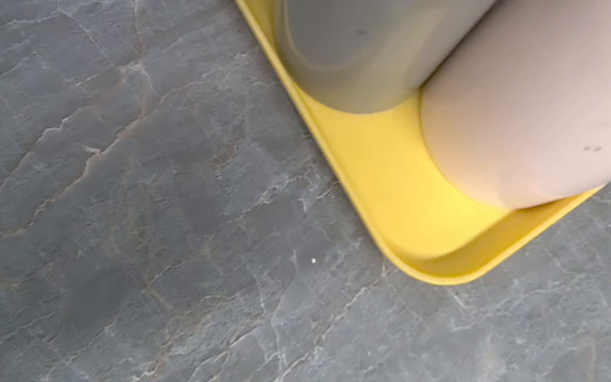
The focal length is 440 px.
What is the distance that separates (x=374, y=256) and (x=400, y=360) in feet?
0.140

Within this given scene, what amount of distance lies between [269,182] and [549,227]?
0.134m

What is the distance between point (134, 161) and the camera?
0.193 m

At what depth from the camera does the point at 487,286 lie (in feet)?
0.663

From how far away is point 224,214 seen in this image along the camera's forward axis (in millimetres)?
194

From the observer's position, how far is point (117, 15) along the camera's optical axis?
0.661 feet

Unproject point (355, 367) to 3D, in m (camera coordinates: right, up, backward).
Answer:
(0.021, -0.070, -0.191)

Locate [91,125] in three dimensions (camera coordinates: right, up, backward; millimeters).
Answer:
(-95, 27, -193)

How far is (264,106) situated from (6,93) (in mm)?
113

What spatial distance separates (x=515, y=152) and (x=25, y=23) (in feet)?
0.706

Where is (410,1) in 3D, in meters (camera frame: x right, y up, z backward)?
(0.030, 0.051, -0.125)

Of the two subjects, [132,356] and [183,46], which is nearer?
[132,356]

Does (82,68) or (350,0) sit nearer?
(350,0)

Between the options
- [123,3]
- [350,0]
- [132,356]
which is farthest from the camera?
[123,3]

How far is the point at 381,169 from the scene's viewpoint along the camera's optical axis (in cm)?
20.1

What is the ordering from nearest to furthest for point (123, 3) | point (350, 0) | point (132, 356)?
1. point (350, 0)
2. point (132, 356)
3. point (123, 3)

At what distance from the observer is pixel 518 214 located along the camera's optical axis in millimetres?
202

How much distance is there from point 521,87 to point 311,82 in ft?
0.273

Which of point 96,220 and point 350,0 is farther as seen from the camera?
point 96,220

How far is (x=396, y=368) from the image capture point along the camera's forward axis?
192mm

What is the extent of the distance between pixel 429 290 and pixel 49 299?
162 millimetres

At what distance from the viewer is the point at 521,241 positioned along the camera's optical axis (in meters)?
0.190

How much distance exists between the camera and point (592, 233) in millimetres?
212
